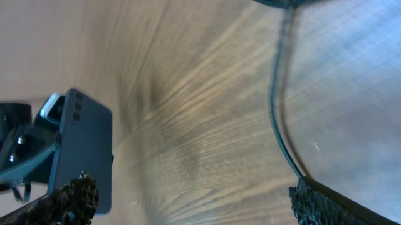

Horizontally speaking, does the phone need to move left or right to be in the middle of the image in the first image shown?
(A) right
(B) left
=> A
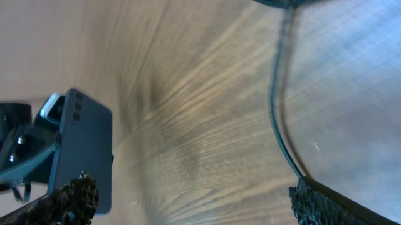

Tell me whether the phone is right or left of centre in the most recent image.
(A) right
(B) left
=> B
